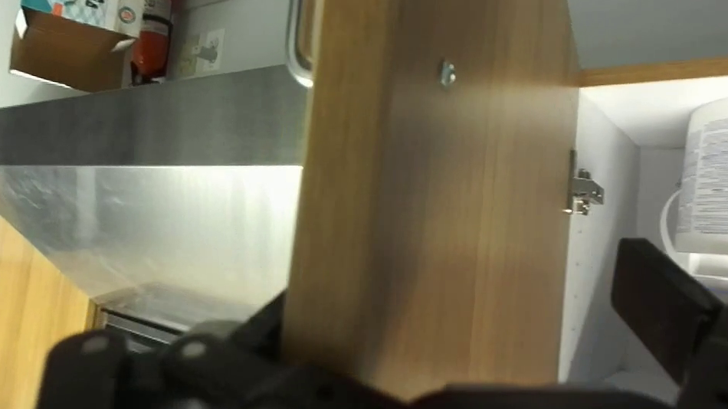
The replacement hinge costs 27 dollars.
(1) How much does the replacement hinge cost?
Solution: 27 dollars
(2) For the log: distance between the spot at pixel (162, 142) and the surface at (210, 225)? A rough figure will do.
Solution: 9 centimetres
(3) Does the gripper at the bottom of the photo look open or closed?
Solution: It looks open
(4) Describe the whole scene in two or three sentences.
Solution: A wooden cabinet door stands open in the middle of the view, with a white cabinet interior to its right holding a white container. To the left are a shiny metal surface and a shelf-like area with a cardboard box and a red object at the top. Dark gripper parts show along the bottom and right edges.
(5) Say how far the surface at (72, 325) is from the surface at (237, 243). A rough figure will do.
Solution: Straight line: 76 centimetres.
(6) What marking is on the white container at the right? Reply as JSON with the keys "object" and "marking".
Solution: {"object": "white container", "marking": "label with lines of small printed text"}
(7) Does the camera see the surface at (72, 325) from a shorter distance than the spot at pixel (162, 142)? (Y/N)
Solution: N
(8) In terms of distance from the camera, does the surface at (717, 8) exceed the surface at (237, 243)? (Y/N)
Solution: Y
